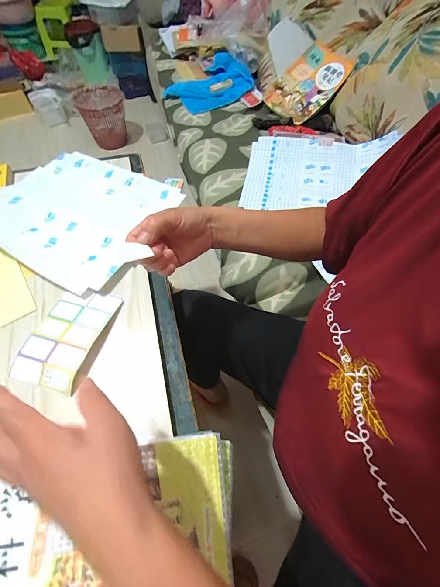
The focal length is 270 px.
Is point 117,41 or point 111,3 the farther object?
point 117,41

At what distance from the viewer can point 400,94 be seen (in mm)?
698

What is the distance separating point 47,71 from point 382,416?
2.81 m

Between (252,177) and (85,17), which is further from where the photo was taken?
(85,17)

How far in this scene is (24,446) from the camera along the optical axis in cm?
16.7

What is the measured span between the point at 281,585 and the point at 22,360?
1.582 ft

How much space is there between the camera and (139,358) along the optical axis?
1.191 ft

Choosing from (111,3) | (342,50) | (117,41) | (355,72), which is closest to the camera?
(355,72)

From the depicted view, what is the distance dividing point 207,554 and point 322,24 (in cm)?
149.7

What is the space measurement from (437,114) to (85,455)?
0.36 m

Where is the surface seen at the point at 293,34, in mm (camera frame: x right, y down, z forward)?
(283, -995, 1026)

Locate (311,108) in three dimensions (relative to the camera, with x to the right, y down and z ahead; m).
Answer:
(0.313, -0.637, 0.917)

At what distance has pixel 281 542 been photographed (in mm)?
679

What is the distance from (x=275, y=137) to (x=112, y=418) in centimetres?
86.9

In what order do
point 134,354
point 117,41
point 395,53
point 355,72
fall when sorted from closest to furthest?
point 134,354 < point 395,53 < point 355,72 < point 117,41

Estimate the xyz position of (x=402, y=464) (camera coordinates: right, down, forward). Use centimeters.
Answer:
(11.3, 10.5, 16.5)

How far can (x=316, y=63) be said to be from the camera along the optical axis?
0.93 metres

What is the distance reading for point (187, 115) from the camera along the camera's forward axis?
981mm

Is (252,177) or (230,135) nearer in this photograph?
(252,177)

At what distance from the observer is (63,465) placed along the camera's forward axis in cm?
15.8

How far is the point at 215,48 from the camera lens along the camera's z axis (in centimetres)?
107.4

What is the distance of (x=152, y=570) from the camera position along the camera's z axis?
14.0cm
